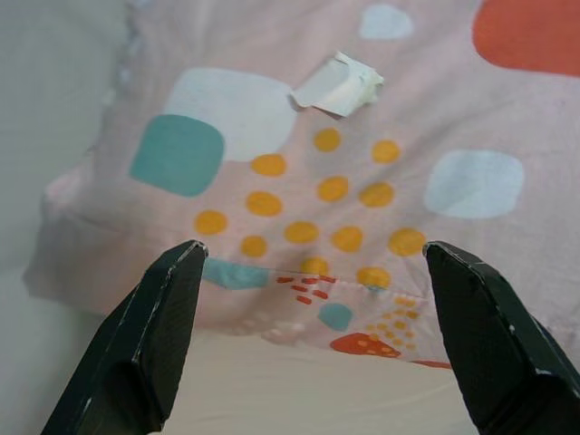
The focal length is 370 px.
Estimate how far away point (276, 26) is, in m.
0.208
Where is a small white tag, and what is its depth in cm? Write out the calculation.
Position in the image: (338, 82)
Opposite edges: (318, 108), (367, 65)
Size in pixels = sqrt((367 - 318)**2 + (108 - 65)**2) = 65 px
Real size ~ 3.5 cm
Distance = focal length * real size / size in pixels = 370 * 3.5 / 65 = 19.9 cm
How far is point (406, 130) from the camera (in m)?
0.193
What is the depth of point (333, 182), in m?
0.200
